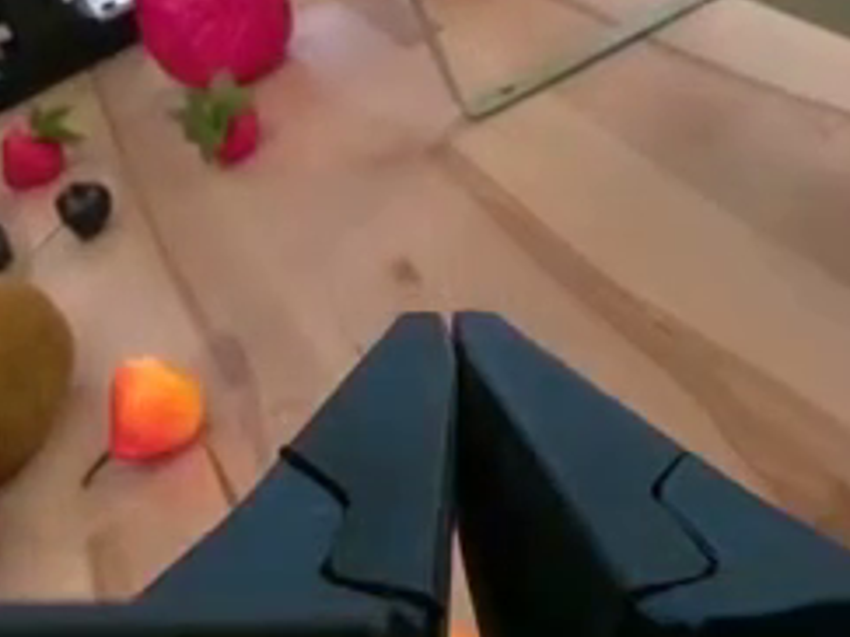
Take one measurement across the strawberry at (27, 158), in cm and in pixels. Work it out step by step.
Physical span ≈ 4.3 cm
Opposite edges: (6, 181), (65, 121)
Apparent span = √((65 − 6)² + (181 − 121)²) = 84 px
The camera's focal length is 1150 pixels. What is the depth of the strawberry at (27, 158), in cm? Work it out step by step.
Depth = focal length × physical span ÷ apparent span = 1150 × 4.3 ÷ 84 = 58.9 cm
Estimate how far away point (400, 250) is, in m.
0.40
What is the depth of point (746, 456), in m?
0.27
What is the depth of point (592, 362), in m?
0.32
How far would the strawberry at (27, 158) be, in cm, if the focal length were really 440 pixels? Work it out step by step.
Depth = focal length × physical span ÷ apparent span = 440 × 4.3 ÷ 84 = 22.5 cm
